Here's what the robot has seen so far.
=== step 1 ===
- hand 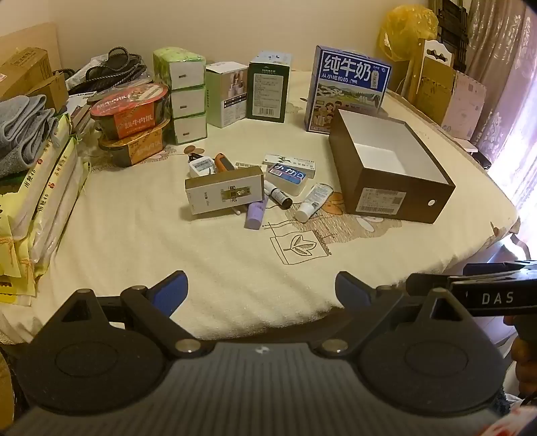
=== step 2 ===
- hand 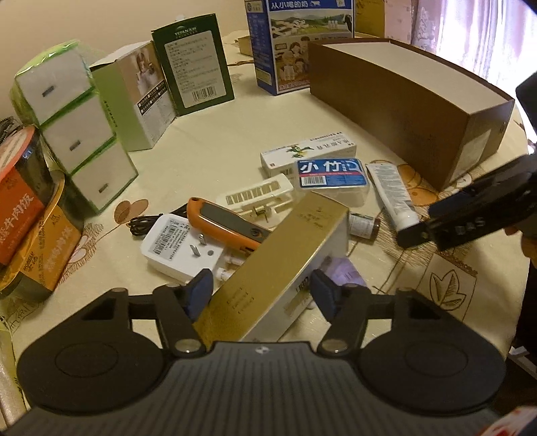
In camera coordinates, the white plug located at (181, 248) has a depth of 23.1 cm.
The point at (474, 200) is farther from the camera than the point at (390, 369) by 8.2 cm.
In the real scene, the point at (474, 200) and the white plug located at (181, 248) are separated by 25.1 cm, point to point.
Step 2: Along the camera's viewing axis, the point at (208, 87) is 46.7 cm out.
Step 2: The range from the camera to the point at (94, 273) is 26.1 cm.
